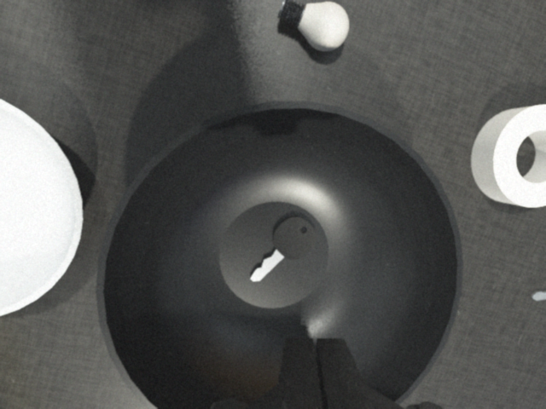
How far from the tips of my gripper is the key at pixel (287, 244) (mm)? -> 108
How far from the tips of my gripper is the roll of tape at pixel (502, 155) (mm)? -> 177
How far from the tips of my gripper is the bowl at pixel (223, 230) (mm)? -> 115
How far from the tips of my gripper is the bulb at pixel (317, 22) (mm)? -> 158
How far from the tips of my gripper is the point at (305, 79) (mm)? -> 155
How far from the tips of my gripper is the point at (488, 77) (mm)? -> 209
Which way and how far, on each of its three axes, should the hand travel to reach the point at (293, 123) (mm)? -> 4 to the left, 67 up, 82 forward
